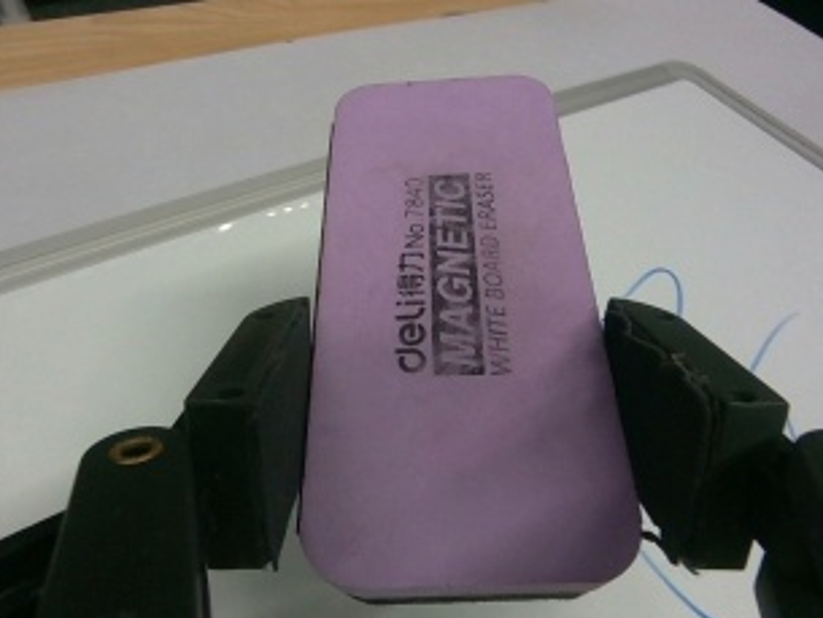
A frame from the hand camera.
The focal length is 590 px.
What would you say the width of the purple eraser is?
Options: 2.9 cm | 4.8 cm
4.8 cm

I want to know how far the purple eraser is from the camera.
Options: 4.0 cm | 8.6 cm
8.6 cm

